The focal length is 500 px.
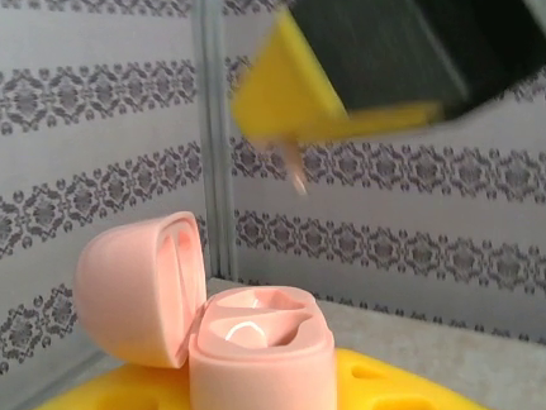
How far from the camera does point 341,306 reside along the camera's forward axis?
2.498ft

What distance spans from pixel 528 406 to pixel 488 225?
0.250 meters

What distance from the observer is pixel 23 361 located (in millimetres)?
588

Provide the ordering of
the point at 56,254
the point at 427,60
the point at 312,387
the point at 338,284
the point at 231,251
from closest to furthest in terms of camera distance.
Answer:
the point at 312,387 < the point at 427,60 < the point at 56,254 < the point at 338,284 < the point at 231,251

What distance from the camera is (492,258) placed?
713 millimetres

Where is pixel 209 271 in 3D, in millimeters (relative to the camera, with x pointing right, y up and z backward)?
(-116, -121, -914)

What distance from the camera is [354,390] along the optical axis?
7.2 centimetres

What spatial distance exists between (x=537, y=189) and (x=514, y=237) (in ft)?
0.242

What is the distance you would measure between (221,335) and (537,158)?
2.243 ft

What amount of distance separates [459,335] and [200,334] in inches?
26.70

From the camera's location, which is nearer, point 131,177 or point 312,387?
point 312,387

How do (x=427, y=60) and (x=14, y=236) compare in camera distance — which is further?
(x=14, y=236)

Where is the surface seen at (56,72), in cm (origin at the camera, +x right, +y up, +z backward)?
(-26.1, 15.9, -58.8)

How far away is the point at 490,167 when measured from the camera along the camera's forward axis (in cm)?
68.0

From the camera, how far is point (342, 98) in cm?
13.6

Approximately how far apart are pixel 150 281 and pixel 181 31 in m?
0.778

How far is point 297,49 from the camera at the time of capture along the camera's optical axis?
13.7 centimetres

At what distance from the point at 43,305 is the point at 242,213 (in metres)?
0.384

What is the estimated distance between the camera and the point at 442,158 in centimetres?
70.7

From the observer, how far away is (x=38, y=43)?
1.842 ft

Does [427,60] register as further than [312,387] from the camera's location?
Yes

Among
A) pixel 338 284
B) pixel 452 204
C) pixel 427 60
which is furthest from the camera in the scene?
pixel 338 284

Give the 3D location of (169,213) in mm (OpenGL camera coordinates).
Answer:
(-167, -13, -801)
